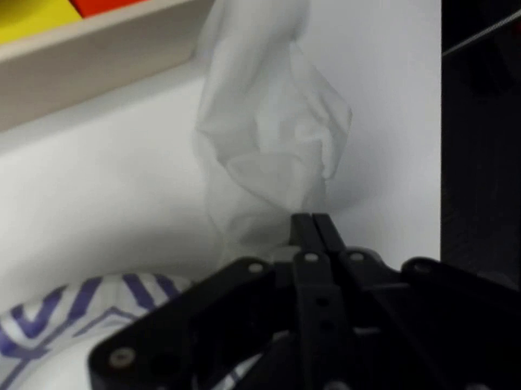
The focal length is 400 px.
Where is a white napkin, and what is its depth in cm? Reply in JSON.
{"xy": [274, 124], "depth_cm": 18.3}
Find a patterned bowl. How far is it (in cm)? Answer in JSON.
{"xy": [65, 314], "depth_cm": 13.9}
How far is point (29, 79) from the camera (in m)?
0.127
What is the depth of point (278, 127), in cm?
18.3
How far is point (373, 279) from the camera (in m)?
0.115
